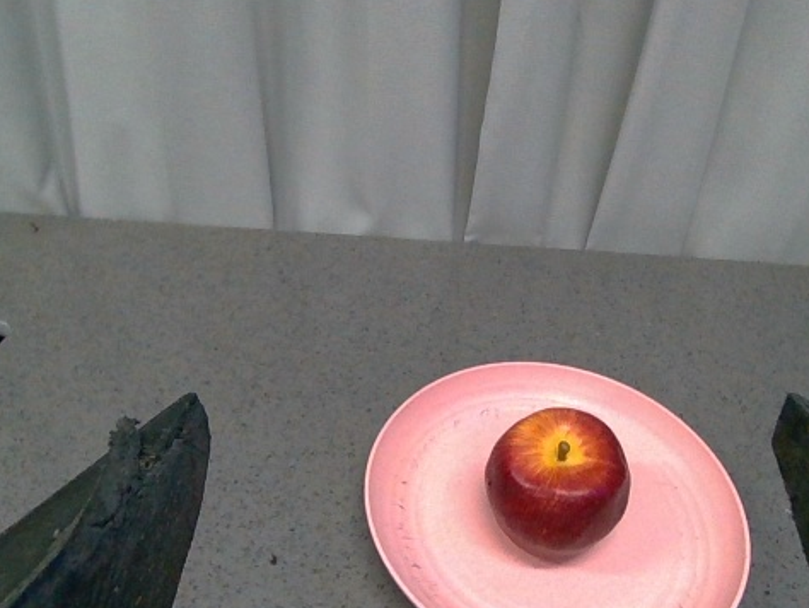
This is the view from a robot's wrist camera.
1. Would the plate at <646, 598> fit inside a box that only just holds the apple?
no
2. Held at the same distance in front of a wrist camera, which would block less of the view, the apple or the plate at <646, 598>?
the apple
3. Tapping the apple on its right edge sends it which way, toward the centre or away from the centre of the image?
toward the centre
